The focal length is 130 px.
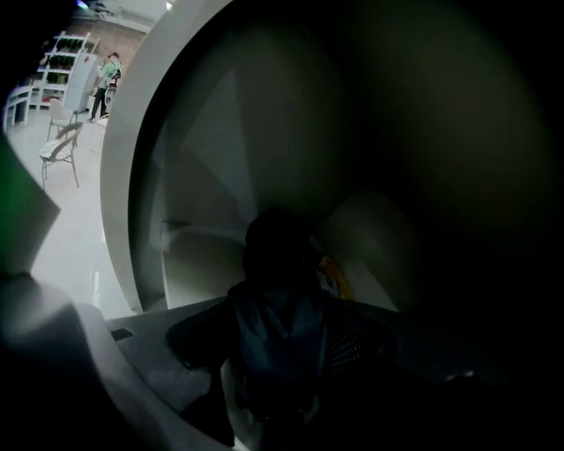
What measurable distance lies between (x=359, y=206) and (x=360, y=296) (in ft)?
0.69

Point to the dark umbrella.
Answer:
[274,263]

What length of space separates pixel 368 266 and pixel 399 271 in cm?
6.9

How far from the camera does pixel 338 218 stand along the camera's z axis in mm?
312

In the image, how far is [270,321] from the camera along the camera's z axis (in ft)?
0.29

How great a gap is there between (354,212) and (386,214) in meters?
0.07

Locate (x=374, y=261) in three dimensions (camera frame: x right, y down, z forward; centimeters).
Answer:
(21.0, 7.5, 25.7)

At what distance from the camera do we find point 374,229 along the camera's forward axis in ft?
0.87

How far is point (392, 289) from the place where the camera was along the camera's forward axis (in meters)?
0.22

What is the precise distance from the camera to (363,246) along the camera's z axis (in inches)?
10.87

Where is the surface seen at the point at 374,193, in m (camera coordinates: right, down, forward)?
(0.218, -0.080, 0.266)

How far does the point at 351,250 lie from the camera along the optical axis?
292mm

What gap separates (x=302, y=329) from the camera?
0.287 ft

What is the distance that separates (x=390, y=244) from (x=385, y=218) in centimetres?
5.7

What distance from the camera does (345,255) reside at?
29.8cm
